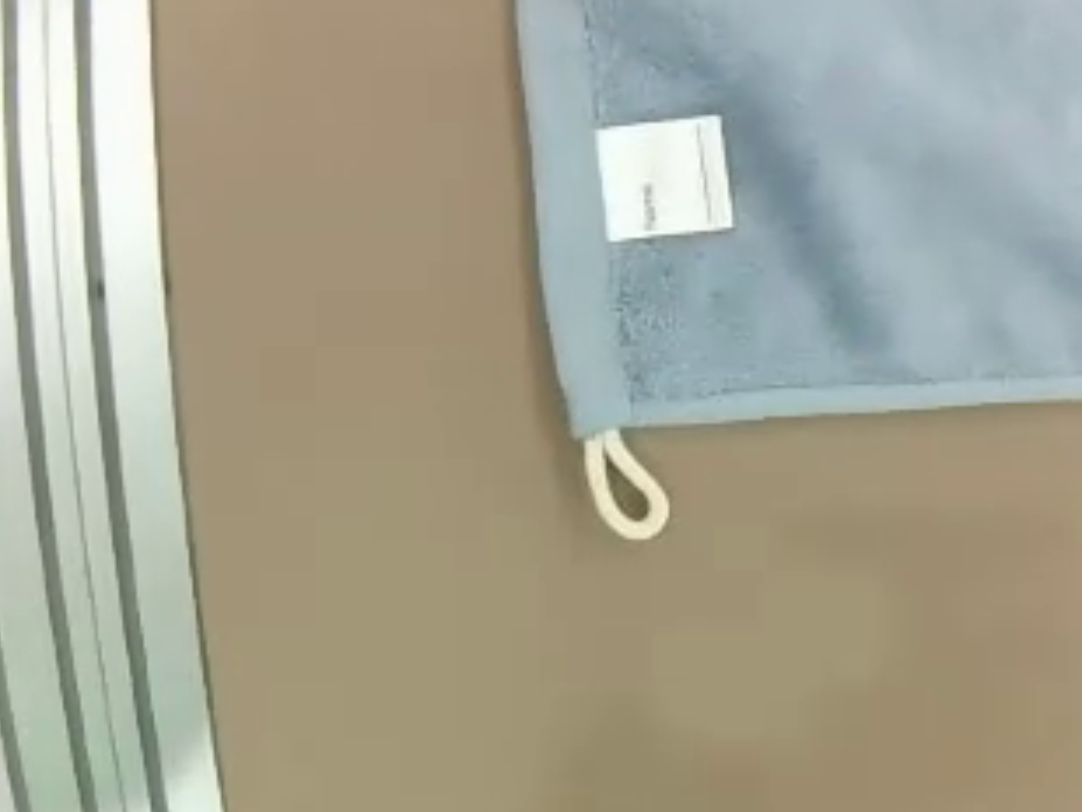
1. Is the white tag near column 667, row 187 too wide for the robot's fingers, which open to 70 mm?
no
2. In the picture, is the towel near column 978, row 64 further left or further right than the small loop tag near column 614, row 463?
right
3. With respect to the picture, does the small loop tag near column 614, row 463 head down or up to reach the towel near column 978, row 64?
up
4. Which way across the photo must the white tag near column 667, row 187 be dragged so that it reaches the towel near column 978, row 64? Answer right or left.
right
